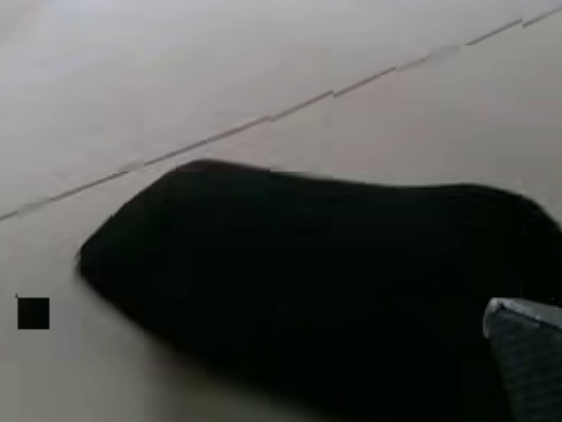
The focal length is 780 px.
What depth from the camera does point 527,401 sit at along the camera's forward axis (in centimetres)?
9.8

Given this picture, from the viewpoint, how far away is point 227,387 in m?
0.209

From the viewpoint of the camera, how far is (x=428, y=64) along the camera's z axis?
437 mm

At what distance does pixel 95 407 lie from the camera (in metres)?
0.195

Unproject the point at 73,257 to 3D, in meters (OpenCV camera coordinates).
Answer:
(-0.068, 0.015, 0.249)

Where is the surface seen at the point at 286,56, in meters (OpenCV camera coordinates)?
(0.002, -0.080, 0.415)

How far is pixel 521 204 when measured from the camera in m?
0.236

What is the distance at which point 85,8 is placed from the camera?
16.44 inches

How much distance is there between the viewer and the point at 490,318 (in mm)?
109

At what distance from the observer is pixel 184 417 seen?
0.197 metres

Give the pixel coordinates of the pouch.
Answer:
(342,296)

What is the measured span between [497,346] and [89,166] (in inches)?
8.68
